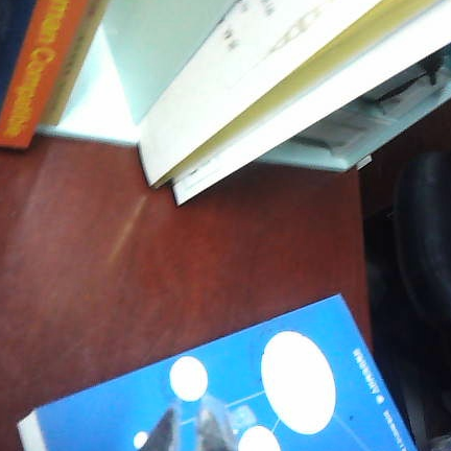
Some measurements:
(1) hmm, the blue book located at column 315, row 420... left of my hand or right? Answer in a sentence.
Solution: Relative to the gripper, the blue book located at column 315, row 420 is on the right.
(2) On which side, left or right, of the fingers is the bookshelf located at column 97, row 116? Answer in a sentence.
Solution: The lateral correction needed for the bookshelf located at column 97, row 116 is to the left.
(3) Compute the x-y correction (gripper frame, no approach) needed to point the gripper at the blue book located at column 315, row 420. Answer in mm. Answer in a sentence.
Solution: To center the blue book located at column 315, row 420 on the tool axis, the gripper moves 59mm to the right and 163mm down.
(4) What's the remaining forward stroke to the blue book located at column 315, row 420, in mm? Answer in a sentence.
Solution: Counting only the direction the gripper points, the blue book located at column 315, row 420 is ahead of the jaw tips by 140mm.
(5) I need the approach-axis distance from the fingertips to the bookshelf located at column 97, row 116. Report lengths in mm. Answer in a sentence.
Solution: Looking down the gripper's axis, the fingertips are behind the bookshelf located at column 97, row 116 by 254mm.
